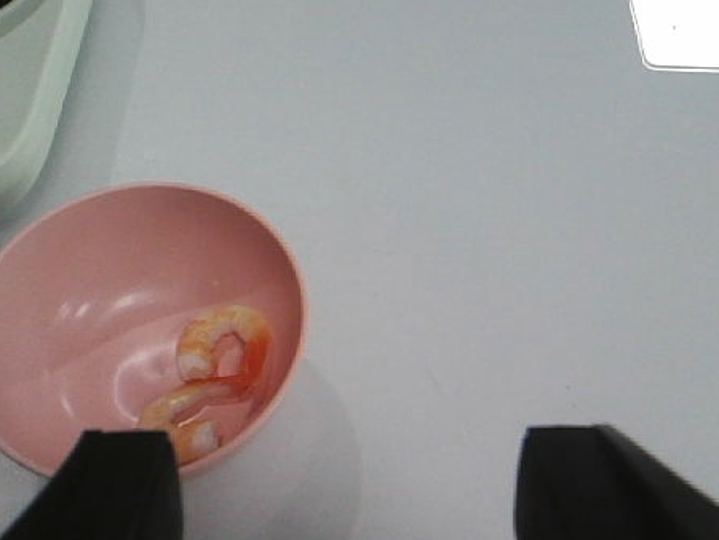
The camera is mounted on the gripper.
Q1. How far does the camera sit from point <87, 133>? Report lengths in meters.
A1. Somewhere near 0.433 m.

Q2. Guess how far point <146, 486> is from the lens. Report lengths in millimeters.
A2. Somewhere near 95 mm.

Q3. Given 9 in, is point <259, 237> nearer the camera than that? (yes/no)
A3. no

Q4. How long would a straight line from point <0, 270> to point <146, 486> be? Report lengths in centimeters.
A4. 25.8 cm or so.

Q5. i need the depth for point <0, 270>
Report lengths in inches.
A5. About 12.6 in.

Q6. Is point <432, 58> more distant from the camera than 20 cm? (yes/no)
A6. yes

